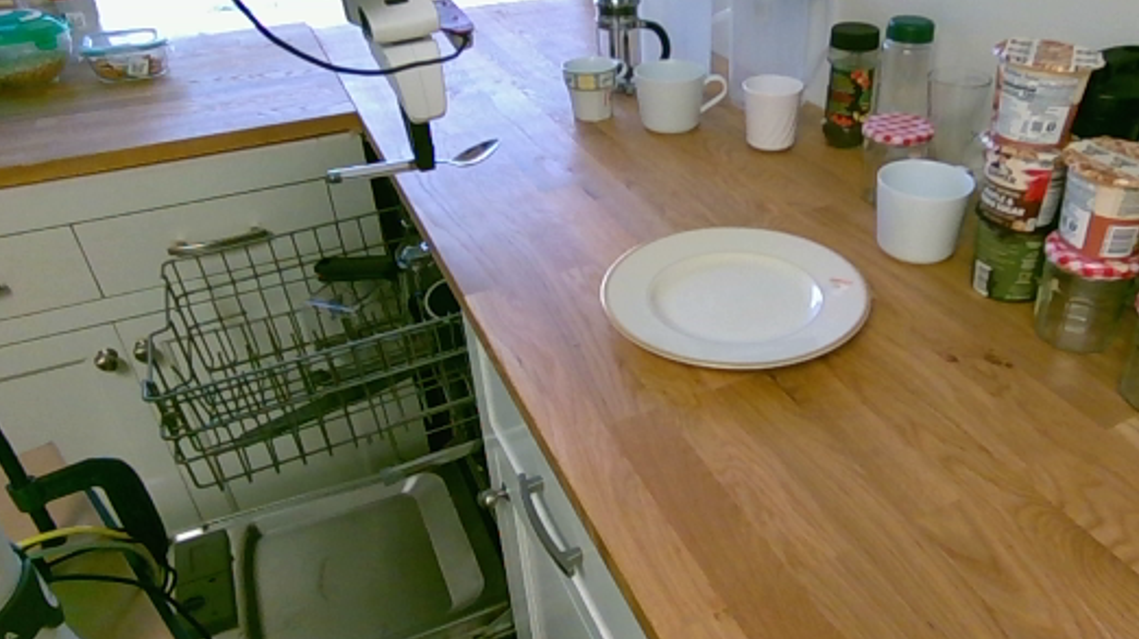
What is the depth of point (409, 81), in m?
0.805
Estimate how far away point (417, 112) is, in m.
0.823
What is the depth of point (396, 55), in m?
0.794
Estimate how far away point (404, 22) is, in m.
0.786
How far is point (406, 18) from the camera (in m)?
0.788
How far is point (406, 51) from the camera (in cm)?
79.8
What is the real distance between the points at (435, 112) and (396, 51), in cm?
6.6
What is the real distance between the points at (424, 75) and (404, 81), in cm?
1.9
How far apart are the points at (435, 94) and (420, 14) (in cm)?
7.5
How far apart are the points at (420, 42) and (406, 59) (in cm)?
2.2
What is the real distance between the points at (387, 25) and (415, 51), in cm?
3.3
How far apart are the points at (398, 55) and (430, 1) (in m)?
0.064
